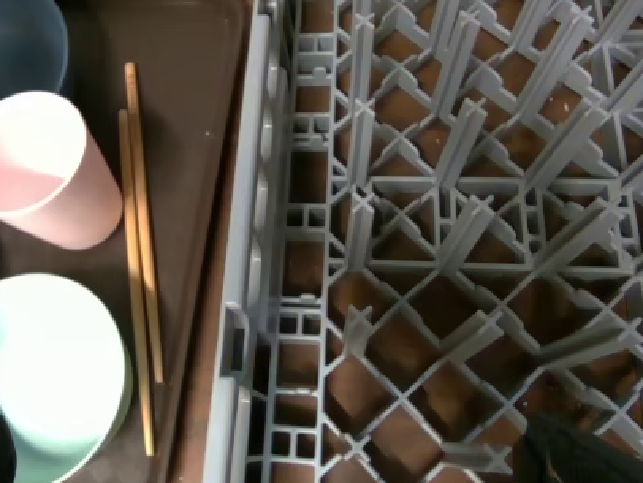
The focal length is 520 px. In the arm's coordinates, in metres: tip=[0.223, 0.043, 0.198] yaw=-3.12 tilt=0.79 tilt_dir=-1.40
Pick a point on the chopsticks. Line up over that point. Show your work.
Chopsticks: pixel (135, 225)
Where the gripper would land: (308, 459)
Offset right in the picture ≈ -0.111 m
Offset up in the picture ≈ 0.144 m
Picture right, in the arm's axes = (cos(yaw), sin(yaw)) = (cos(-3.12), sin(-3.12)) = (-1.000, -0.022)
Picture up, in the arm's axes = (-sin(yaw), cos(yaw)) = (0.022, -1.000)
Move = offset right × picture right + offset up × picture up = -0.111 × (-1.000, -0.022) + 0.144 × (0.022, -1.000) = (0.114, -0.142) m
Target = tip + move = (0.223, 0.043) + (0.114, -0.142) = (0.337, -0.099) m
Distance to move = √(0.114² + (-0.142)²) = 0.182 m
Lined up before moving (within 0.02 m)? 0.182 ≥ 0.02, so no
